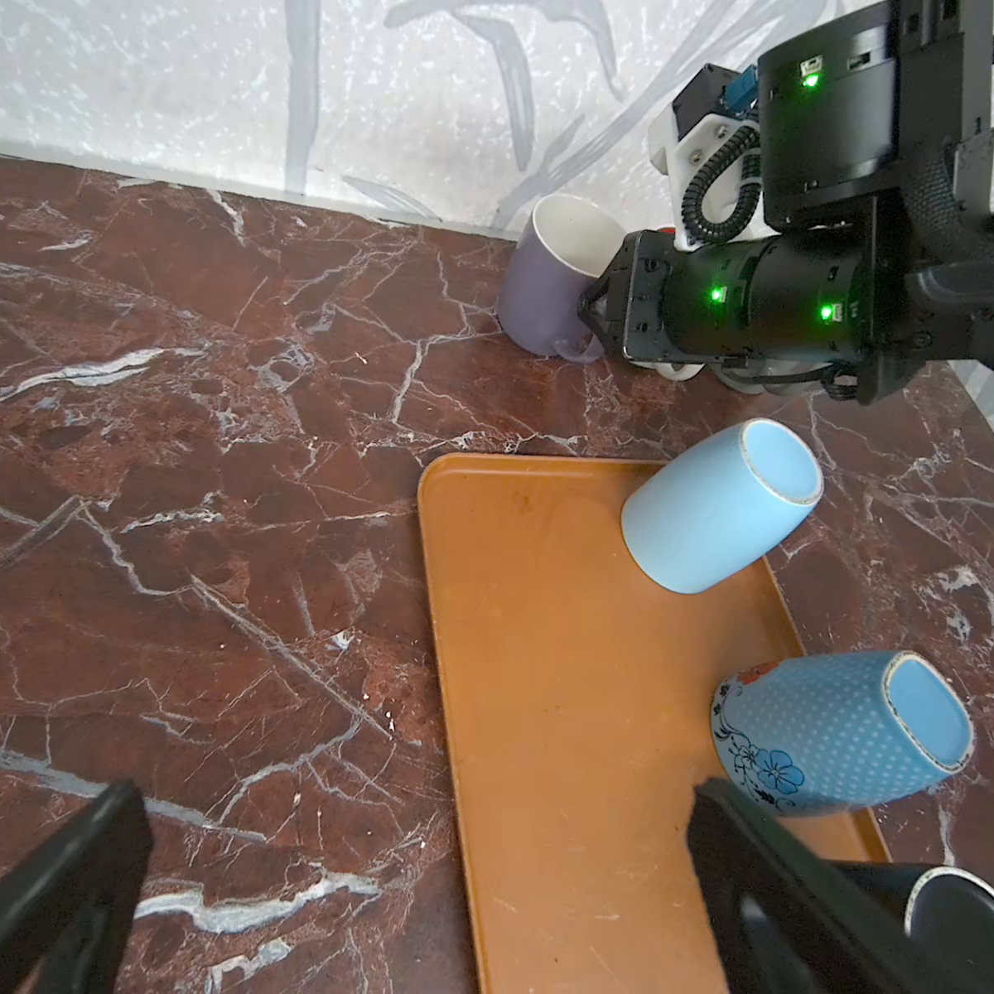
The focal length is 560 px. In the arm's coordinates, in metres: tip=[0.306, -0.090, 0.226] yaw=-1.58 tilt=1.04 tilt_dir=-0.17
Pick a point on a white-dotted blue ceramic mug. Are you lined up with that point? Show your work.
White-dotted blue ceramic mug: pixel (833, 731)
Spot straight below the gripper: (295, 849)
Error right in the picture ≈ 0.261 m
Error up in the picture ≈ 0.047 m
Picture right, in the arm's axes = (cos(yaw), sin(yaw)) = (cos(-1.58), sin(-1.58)) = (-0.009, -1.000)
Picture up, in the arm's axes = (-sin(yaw), cos(yaw)) = (1.000, -0.009)
Move = error right · picture right + error up · picture up = 0.261 · (-0.009, -1.000) + 0.047 · (1.000, -0.009) = (0.045, -0.261) m
Goal = tip + move = (0.306, -0.090) + (0.045, -0.261) = (0.351, -0.351) m
Length of the move = √(0.045² + (-0.261)²) = 0.265 m
Lined up (within 0.02 m)? 0.265 ≥ 0.02, so no
